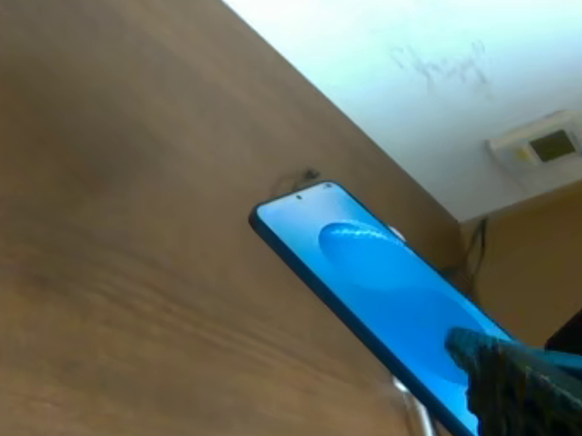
[request] how far do the fingers have to go forward to get to the phone at pixel x=383, y=290
Roughly is fine. Reply in plain English.
[reply] 15 cm forward.
[request] Which way must you shift to be aligned with the phone at pixel x=383, y=290: left or right? Reply in plain English.
[reply] Going by the photo, right.
